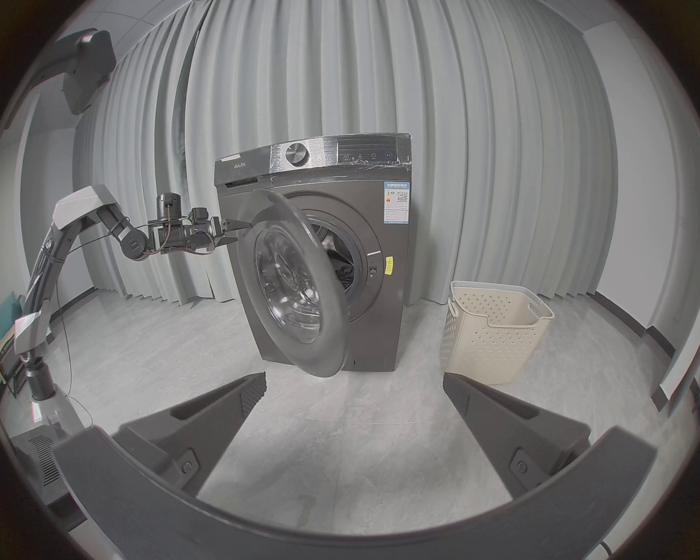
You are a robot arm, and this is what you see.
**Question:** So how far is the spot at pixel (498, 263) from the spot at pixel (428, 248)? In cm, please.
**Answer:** As the crow flies, the spot at pixel (498, 263) to the spot at pixel (428, 248) is 50.4 cm.

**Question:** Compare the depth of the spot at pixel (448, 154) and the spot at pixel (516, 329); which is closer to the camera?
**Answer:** For the spot at pixel (448, 154) versus the spot at pixel (516, 329), closer to the camera is the spot at pixel (516, 329).

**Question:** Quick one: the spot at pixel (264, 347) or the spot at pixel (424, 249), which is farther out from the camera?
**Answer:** Between the spot at pixel (424, 249) and the spot at pixel (264, 347), the object deeper in the scene is the spot at pixel (424, 249).

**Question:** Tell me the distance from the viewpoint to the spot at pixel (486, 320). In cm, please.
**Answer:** The spot at pixel (486, 320) sits 51.4 cm from the camera.

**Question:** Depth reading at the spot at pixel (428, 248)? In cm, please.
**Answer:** Relative to the camera, the spot at pixel (428, 248) sits at a depth of 110.6 cm.

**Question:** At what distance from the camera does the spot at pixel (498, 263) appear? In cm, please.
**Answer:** From where the picture was taken, the spot at pixel (498, 263) is about 105.7 cm away.

